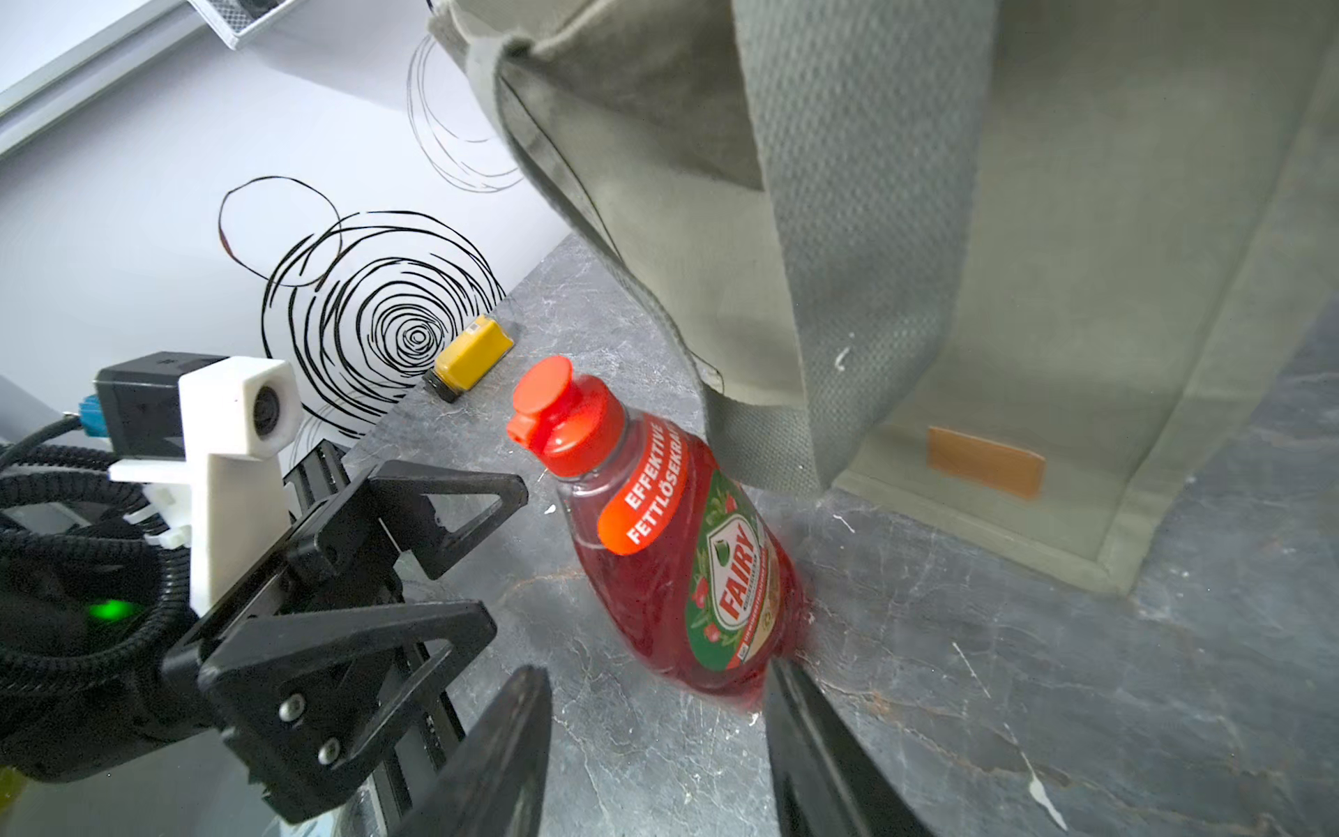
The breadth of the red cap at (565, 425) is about 3 cm.
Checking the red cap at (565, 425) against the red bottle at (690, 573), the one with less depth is the red cap.
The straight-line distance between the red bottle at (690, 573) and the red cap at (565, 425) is 7 cm.
